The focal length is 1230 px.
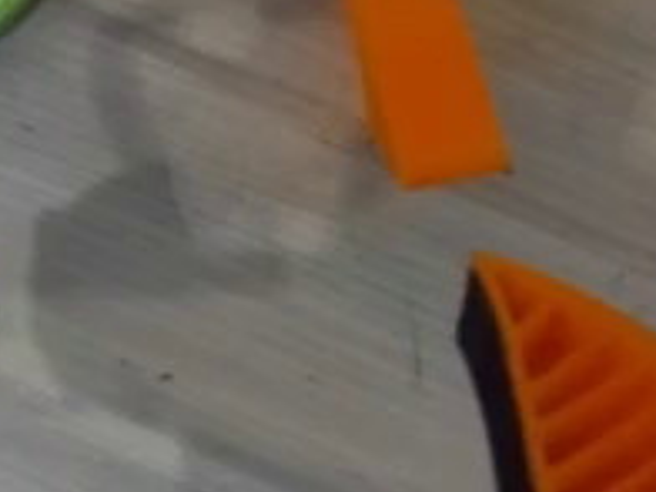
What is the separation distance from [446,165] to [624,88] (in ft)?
0.34

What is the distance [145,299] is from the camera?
0.31 metres

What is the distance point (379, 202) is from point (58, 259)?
82mm

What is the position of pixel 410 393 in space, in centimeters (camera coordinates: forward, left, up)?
(31.6, -2.0, -3.8)

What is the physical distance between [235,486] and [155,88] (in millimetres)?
106

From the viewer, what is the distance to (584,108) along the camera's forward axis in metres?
0.30

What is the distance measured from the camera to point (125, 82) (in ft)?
0.98

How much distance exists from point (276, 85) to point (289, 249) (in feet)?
0.14

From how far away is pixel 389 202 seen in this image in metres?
0.31

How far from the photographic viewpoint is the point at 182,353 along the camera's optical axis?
31.2 centimetres

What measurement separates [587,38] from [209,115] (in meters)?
0.09

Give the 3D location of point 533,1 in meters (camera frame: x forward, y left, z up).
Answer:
(0.299, -0.048, 0.058)

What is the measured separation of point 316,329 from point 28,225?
7.8cm

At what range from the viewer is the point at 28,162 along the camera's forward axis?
11.84 inches

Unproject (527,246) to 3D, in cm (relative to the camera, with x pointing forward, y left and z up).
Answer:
(31.0, -4.8, 0.0)

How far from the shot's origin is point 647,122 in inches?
12.02

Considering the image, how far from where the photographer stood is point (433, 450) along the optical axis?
12.58 inches

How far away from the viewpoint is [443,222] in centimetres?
30.8
